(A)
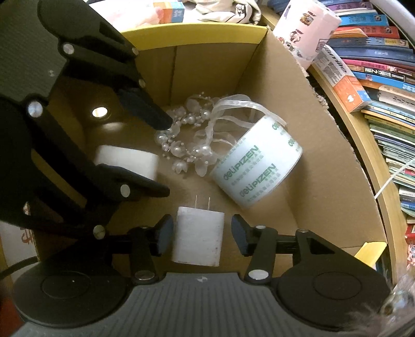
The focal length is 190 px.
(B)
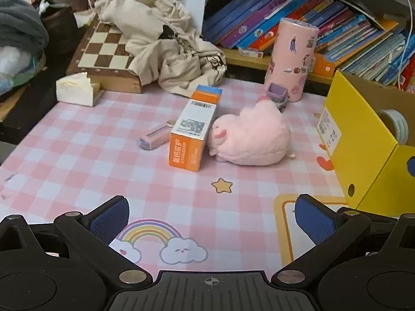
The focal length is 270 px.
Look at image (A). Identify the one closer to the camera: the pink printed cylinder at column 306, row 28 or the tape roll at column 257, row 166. The tape roll
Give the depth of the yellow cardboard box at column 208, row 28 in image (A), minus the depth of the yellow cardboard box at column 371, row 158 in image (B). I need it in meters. -0.149m
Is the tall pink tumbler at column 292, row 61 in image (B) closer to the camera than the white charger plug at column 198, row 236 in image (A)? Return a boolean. False
